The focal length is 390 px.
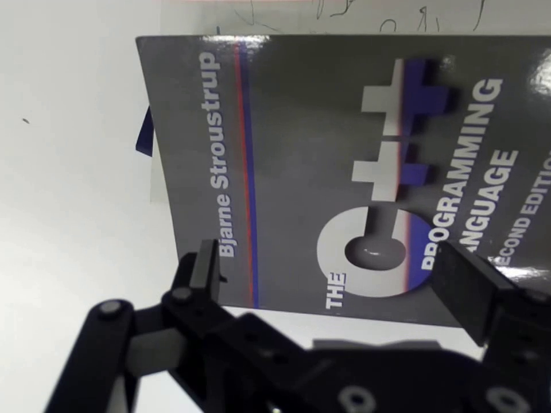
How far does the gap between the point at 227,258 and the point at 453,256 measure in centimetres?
12.1

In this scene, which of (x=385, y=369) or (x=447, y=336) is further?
(x=447, y=336)

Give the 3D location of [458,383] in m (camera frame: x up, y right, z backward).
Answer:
(-0.035, 0.036, -0.080)

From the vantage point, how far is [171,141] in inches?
7.86

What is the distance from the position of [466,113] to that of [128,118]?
0.253 meters

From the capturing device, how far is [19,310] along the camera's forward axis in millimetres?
373

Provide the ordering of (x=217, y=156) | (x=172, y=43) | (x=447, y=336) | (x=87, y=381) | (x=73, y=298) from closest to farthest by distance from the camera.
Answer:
1. (x=87, y=381)
2. (x=172, y=43)
3. (x=217, y=156)
4. (x=447, y=336)
5. (x=73, y=298)

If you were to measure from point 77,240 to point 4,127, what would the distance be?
0.394ft

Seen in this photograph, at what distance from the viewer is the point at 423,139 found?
18.2 centimetres

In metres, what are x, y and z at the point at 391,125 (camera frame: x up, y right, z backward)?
(0.037, 0.052, -0.181)

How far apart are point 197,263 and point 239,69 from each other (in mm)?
92

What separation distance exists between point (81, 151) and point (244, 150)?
20.7 centimetres

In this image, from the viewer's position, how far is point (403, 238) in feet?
0.677

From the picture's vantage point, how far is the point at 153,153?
0.245 m

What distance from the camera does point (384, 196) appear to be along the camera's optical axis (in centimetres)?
19.8

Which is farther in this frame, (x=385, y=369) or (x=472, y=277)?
(x=472, y=277)

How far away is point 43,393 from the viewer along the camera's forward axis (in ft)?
1.279

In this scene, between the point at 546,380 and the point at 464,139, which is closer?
the point at 546,380

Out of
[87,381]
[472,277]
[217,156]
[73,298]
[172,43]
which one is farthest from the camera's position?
[73,298]

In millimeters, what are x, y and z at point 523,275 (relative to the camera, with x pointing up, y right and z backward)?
(-35, 126, -211)

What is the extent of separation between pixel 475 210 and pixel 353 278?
6.9 centimetres

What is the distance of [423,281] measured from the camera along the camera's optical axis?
0.216 meters

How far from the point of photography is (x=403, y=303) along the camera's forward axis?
8.77 inches
